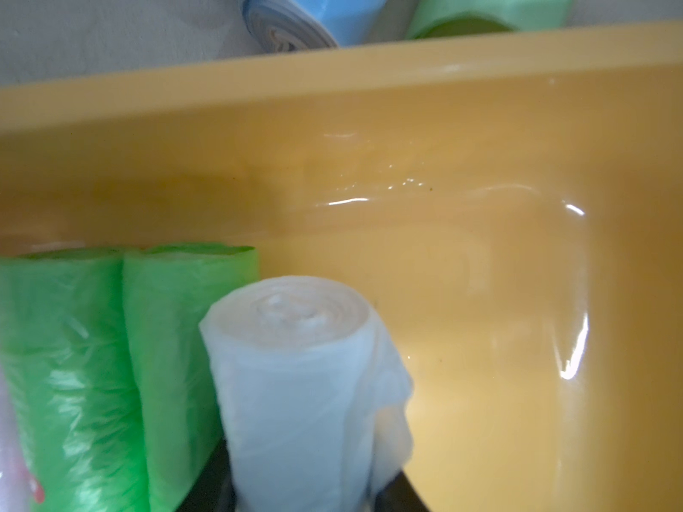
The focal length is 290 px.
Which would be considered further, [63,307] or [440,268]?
[440,268]

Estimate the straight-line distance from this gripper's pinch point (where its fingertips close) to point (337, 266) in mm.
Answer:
56

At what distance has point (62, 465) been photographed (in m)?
0.082

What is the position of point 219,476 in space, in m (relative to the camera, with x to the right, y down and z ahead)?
(-0.028, 0.047, 0.063)

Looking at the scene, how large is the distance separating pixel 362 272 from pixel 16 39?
167mm

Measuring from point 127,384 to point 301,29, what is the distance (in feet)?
0.391

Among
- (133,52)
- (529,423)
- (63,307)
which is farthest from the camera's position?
(529,423)

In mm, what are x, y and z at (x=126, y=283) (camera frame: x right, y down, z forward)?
(-66, 8, 79)

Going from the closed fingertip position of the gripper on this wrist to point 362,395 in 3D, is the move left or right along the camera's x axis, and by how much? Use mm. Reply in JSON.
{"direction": "right", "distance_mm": 18}

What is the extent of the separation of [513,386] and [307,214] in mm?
130

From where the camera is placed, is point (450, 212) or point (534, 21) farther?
point (450, 212)

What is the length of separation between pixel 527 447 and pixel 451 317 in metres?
0.081

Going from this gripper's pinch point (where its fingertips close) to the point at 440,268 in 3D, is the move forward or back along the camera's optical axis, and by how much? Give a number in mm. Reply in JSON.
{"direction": "forward", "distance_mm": 43}

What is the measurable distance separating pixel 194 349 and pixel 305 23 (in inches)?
3.79

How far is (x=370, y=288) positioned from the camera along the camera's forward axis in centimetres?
13.4

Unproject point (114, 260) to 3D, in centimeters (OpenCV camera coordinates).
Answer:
(-7.2, 0.2, 8.1)

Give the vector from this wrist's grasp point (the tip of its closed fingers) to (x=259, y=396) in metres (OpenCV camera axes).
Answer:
(-0.004, -0.020, -0.037)

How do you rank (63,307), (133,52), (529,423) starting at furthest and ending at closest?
(529,423) → (133,52) → (63,307)

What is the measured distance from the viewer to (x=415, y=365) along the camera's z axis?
0.477 feet

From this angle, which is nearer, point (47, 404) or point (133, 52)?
point (47, 404)

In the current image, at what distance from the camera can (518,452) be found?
0.164 m

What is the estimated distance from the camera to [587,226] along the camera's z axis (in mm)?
145

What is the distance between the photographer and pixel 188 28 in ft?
0.342

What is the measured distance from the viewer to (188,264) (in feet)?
0.256

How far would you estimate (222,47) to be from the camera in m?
0.107

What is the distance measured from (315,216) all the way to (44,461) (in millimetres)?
121

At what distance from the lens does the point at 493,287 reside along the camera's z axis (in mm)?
145
